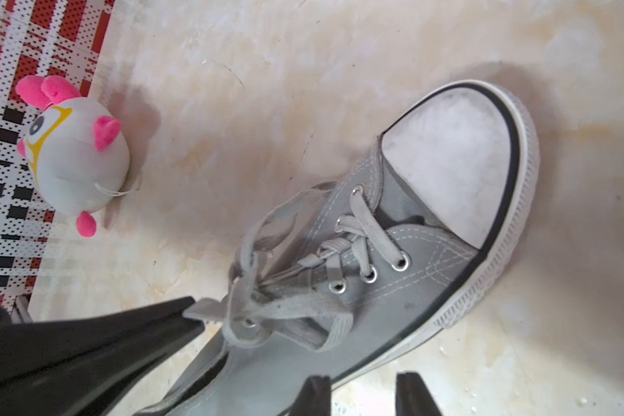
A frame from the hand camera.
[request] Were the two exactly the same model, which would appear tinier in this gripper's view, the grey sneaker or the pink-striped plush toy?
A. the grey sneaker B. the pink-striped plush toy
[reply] B
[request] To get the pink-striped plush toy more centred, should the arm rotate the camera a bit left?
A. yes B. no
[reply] A
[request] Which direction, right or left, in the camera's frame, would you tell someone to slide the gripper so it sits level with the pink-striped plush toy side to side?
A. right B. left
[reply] B
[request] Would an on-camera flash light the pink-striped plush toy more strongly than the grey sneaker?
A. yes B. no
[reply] B
